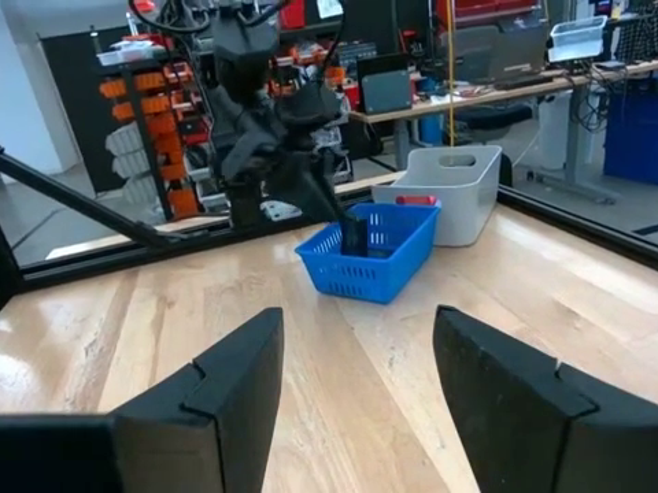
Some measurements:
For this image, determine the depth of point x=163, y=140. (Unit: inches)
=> 99.8 in.
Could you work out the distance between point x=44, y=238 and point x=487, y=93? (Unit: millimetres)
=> 3186 mm.
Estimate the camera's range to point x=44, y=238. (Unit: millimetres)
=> 3225 mm.
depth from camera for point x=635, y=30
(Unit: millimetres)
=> 4634 mm.
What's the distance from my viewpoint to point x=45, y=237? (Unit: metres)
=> 3.219 m.
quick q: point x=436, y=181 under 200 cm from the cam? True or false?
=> True.
